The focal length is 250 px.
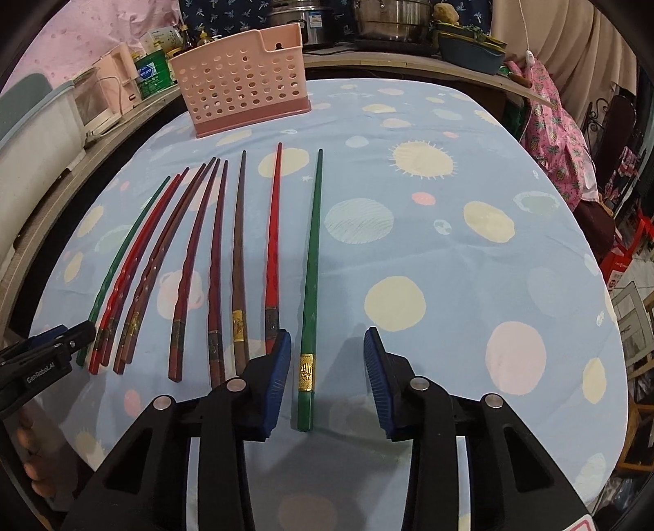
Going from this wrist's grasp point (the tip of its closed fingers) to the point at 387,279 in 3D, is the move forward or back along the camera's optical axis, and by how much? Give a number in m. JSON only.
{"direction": "forward", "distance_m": 0.021}

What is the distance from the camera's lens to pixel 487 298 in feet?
0.44

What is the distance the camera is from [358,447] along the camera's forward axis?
3.94 inches

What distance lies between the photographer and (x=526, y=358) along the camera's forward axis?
109mm

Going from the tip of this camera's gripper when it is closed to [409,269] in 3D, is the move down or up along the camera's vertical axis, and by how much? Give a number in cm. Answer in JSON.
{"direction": "up", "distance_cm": 4.0}

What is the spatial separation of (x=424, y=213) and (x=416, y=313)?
83 millimetres

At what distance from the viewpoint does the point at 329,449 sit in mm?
101

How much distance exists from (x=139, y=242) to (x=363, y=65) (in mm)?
647

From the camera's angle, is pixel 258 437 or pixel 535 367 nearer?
pixel 258 437

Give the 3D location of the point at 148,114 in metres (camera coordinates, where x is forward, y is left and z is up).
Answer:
(0.359, 0.387, 0.344)

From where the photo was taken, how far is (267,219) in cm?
18.9

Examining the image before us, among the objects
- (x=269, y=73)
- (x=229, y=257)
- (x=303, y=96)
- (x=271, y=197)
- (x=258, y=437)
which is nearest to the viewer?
(x=258, y=437)

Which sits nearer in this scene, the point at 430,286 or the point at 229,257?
the point at 430,286

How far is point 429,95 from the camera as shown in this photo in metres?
0.34

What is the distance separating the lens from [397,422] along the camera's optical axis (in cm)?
6.5

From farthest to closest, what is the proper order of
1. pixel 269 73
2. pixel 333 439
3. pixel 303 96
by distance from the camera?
pixel 303 96 → pixel 269 73 → pixel 333 439

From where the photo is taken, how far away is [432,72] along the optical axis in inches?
18.38

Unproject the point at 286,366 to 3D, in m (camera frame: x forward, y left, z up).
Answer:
(0.108, 0.019, -0.041)

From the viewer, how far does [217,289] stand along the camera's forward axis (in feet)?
0.51

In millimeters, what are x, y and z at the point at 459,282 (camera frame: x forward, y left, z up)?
(143, -81, -5)

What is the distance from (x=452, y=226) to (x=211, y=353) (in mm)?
181

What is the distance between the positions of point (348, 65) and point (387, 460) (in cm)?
74.0

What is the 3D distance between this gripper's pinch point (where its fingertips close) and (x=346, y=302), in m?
0.03

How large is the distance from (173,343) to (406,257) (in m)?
0.16

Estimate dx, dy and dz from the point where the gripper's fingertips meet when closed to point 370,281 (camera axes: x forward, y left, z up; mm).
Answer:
(21, -24, 32)

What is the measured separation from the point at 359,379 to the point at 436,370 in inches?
1.60

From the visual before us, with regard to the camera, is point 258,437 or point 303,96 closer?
point 258,437
